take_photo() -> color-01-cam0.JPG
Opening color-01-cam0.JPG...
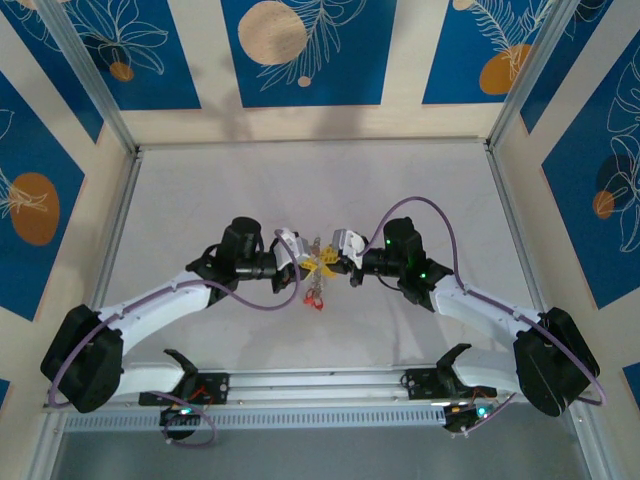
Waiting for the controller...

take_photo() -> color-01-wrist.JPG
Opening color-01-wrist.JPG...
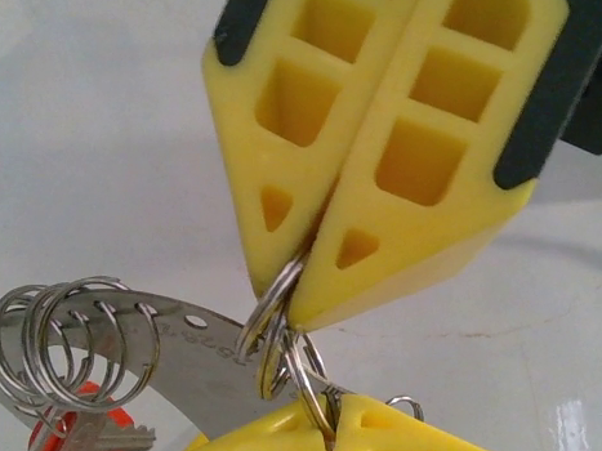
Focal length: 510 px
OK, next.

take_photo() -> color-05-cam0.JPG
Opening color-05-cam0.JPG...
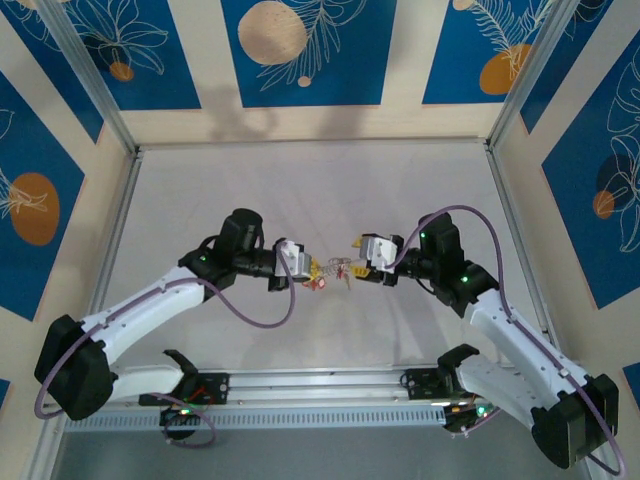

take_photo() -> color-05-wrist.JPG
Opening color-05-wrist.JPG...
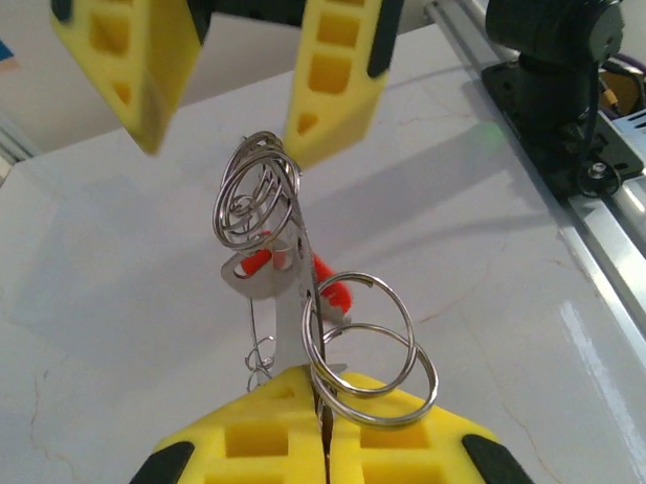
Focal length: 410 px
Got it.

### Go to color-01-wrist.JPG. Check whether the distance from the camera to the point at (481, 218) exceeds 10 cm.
no

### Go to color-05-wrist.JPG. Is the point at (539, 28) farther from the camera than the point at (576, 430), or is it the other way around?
the point at (539, 28)

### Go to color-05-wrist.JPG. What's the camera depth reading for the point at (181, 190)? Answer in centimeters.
49.8 cm

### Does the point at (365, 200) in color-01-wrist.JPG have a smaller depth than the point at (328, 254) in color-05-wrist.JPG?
yes

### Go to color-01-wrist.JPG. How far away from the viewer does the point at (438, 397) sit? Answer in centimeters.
26.0 cm

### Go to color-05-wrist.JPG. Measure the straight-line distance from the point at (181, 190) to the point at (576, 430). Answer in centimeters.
44.7 cm

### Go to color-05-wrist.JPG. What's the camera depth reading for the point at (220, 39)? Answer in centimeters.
61.3 cm

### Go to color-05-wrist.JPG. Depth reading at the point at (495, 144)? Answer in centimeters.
39.8 cm

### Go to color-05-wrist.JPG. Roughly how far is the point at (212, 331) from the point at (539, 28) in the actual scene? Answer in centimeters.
35.2 cm

